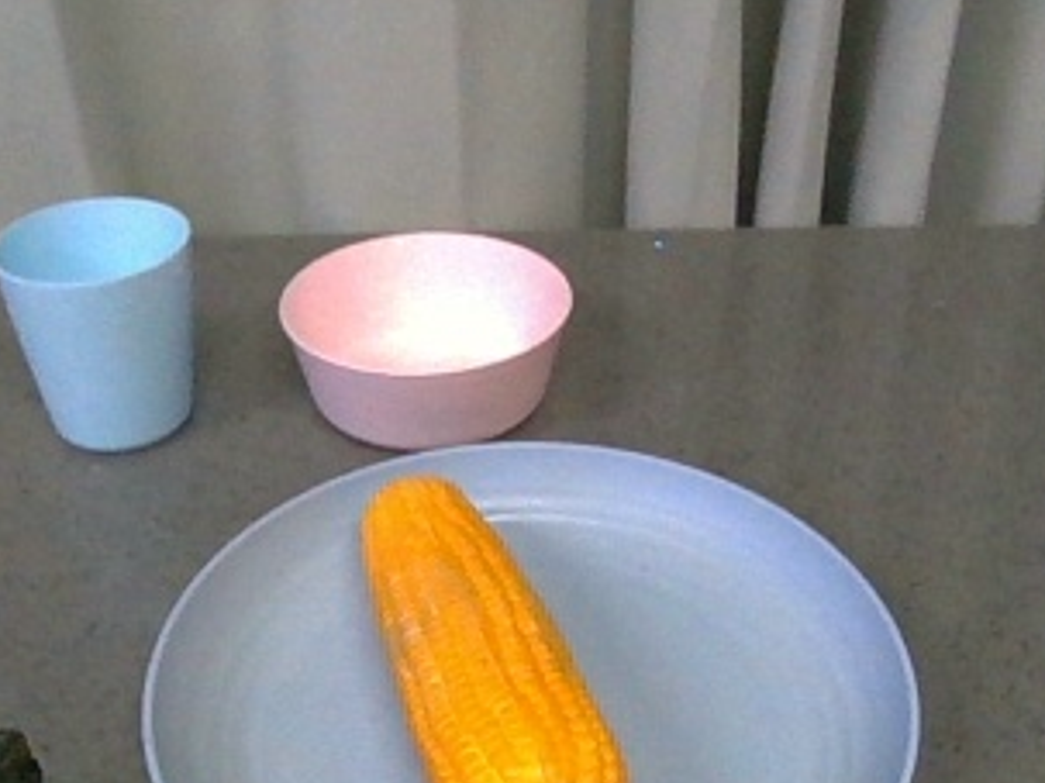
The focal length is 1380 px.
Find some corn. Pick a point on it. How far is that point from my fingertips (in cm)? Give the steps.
Where the fingertips would meet: at (598, 763), depth ≈ 10.0 cm
Corn: at (515, 746), depth ≈ 35.2 cm
Forward = object depth - fingertip depth = 35.2 - 10.0 = 25.2 cm
Right of the fingertips ≈ -0.2 cm
Down from the fingertips ≈ 5.2 cm
Straight-line distance = sqrt(forward^2 + right^2 + down^2) = sqrt(25.2^2 + (-0.2)^2 + 5.2^2) = 25.7 cm
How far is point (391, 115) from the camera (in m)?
0.685
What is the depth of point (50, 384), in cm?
53.9
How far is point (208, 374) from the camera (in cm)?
60.6
